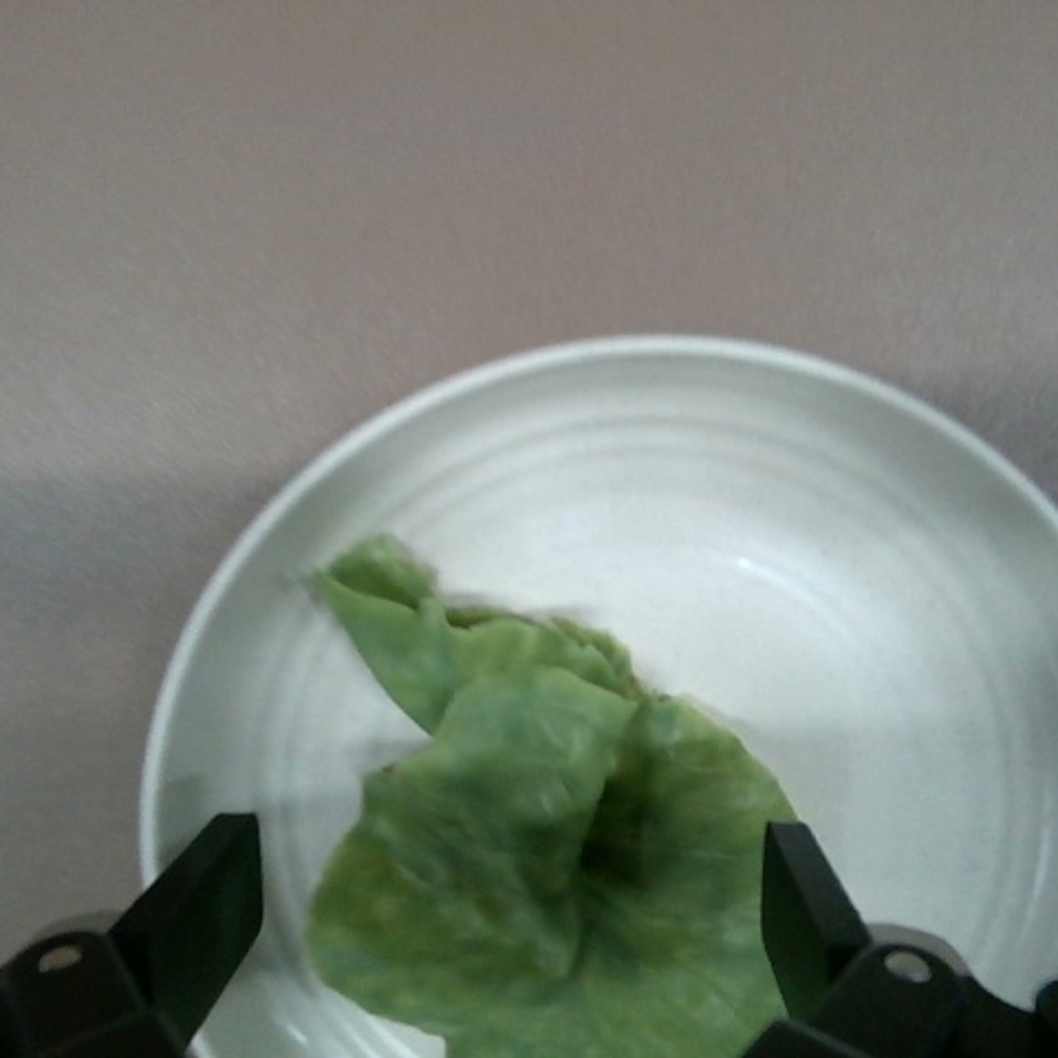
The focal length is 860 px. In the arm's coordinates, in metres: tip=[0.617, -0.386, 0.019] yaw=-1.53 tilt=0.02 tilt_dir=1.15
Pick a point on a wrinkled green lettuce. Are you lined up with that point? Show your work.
Wrinkled green lettuce: pixel (541, 851)
Where the gripper would land: (515, 848)
Gap right in the image ≈ 0.005 m
Gap up in the image ≈ -0.001 m
Image right, in the arm's axes = (cos(yaw), sin(yaw)) = (cos(-1.53), sin(-1.53)) = (0.041, -0.999)
Image up, in the arm's axes = (-sin(yaw), cos(yaw)) = (0.999, 0.041)
Move = gap right × image right + gap up × image up = 0.005 × (0.041, -0.999) + (-0.001) × (0.999, 0.041) = (-0.001, -0.005) m
Target = tip + move = (0.617, -0.386) + (-0.001, -0.005) = (0.616, -0.391) m
Length of the move = √((-0.001)² + (-0.005)²) = 0.005 m
Lined up (within 0.02 m)? 0.005 < 0.02, so yes
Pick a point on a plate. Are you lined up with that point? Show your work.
Plate: pixel (955, 620)
Where the gripper would land: (515, 848)
Gap right in the image ≈ 0.091 m
Gap up in the image ≈ 0.042 m
Image right, in the arm's axes = (cos(yaw), sin(yaw)) = (cos(-1.53), sin(-1.53)) = (0.041, -0.999)
Image up, in the arm's axes = (-sin(yaw), cos(yaw)) = (0.999, 0.041)
Move = gap right × image right + gap up × image up = 0.091 × (0.041, -0.999) + 0.042 × (0.999, 0.041) = (0.046, -0.089) m
Target = tip + move = (0.617, -0.386) + (0.046, -0.089) = (0.663, -0.475) m
Length of the move = √(0.046² + (-0.089)²) = 0.100 m
Lined up (within 0.02 m)? 0.100 ≥ 0.02, so no
